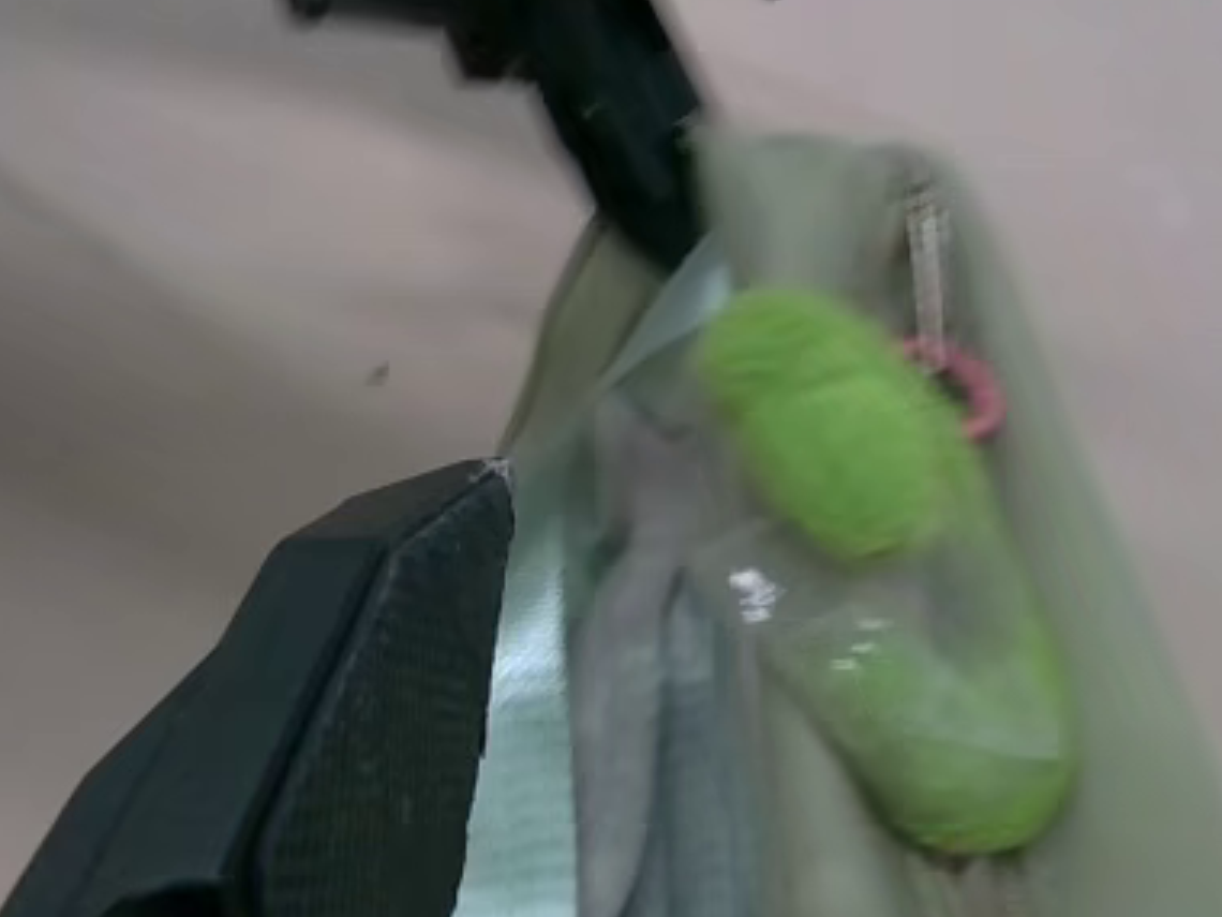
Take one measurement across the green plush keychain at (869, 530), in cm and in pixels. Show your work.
Actual size ~ 9.4 cm
Edges: (781, 292), (988, 853)
Size in pixels = sqrt((988 - 781)**2 + (853 - 292)**2) = 598 px
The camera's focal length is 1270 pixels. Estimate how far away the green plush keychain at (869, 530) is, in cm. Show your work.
Distance = focal length * actual size / size in pixels = 1270 * 9.4 / 598 = 20.0 cm
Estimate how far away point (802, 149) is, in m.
0.242
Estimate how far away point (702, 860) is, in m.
0.198
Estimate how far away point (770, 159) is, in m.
0.241
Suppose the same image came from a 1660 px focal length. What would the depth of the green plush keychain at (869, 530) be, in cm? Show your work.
Distance = focal length * actual size / size in pixels = 1660 * 9.4 / 598 = 26.1 cm
